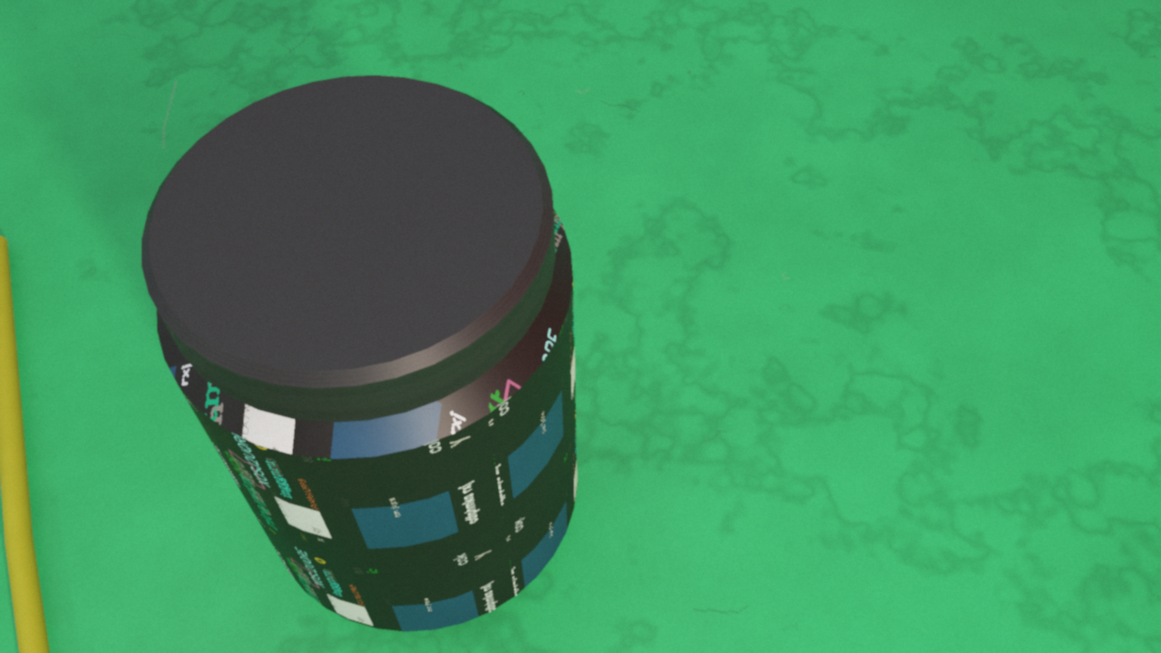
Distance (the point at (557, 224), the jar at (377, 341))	0.053 metres
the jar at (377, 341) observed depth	0.175 metres
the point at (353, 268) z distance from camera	0.184 metres
